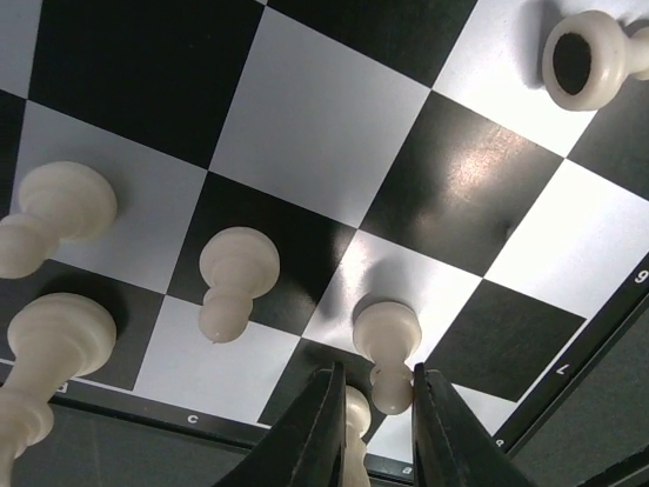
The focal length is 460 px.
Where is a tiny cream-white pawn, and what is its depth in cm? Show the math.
Pixel: (239, 262)
Edges: (206, 284), (272, 285)
Size in pixels = sqrt((272 - 206)**2 + (285 - 284)**2) = 66 px
Real size ~ 1.3 cm
Distance = focal length * real size / size in pixels = 460 * 1.3 / 66 = 9.1 cm
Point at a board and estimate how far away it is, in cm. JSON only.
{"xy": [341, 101], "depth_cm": 8.3}
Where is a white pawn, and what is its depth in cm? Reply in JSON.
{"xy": [68, 204], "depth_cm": 8.2}
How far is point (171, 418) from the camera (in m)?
0.118
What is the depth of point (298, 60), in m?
0.079
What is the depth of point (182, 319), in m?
0.103
